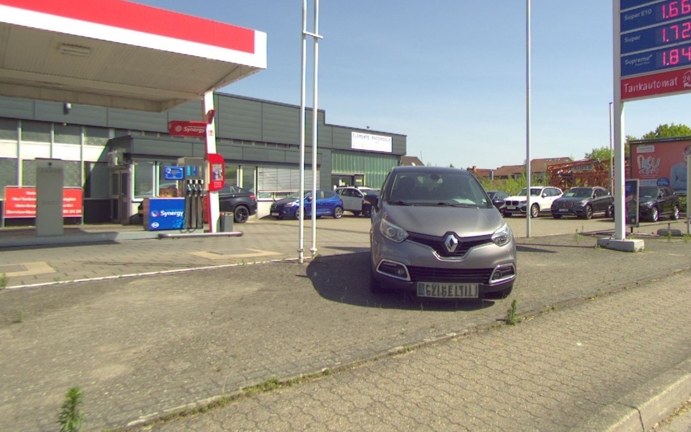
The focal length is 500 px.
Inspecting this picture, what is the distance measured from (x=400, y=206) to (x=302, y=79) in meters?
3.10

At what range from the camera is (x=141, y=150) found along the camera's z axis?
66.4 ft

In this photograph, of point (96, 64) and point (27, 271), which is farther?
point (96, 64)

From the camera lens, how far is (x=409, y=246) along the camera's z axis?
5.42 metres

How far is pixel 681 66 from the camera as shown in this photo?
9.30 meters

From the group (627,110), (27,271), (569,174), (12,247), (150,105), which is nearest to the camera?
(27,271)

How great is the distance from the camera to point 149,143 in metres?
20.4

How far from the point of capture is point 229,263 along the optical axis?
7654 millimetres

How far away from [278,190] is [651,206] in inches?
680

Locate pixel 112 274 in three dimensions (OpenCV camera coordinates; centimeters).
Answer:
(-338, 81, 746)

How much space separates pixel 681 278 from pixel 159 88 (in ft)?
42.2

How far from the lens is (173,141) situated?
21.1 meters

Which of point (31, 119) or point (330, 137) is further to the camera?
point (330, 137)

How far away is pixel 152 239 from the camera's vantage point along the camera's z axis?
43.8ft

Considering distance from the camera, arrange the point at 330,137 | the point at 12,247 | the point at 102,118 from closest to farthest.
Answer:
the point at 12,247 → the point at 102,118 → the point at 330,137

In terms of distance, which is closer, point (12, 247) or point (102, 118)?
point (12, 247)

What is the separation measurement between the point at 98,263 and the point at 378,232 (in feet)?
18.1

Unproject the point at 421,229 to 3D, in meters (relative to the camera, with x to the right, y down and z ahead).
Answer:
(0.85, 0.15, 5.48)

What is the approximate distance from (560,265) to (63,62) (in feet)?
37.6

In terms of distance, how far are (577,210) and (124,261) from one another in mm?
20978

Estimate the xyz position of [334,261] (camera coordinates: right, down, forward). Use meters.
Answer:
(-0.17, 0.70, 7.99)

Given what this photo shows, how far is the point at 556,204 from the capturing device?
2435 centimetres

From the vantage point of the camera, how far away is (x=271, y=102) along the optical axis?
27.0 m
